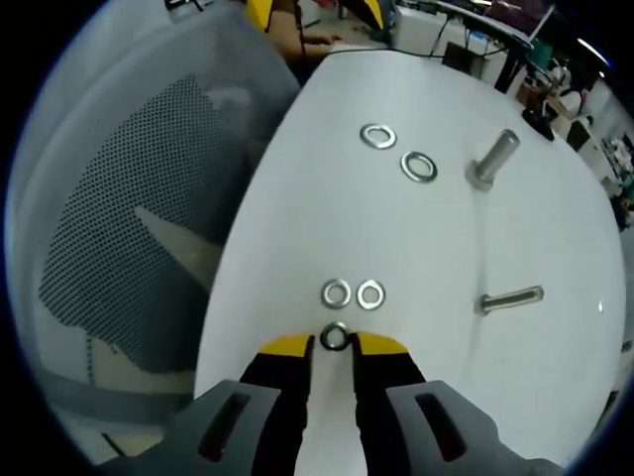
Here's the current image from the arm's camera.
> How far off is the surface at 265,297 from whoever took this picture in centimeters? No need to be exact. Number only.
13
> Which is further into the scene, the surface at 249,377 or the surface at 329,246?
surface at 329,246
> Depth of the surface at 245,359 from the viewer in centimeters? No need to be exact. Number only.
12
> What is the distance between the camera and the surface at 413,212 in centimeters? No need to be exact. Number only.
15
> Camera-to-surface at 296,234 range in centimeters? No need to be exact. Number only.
15
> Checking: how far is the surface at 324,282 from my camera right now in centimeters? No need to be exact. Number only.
14
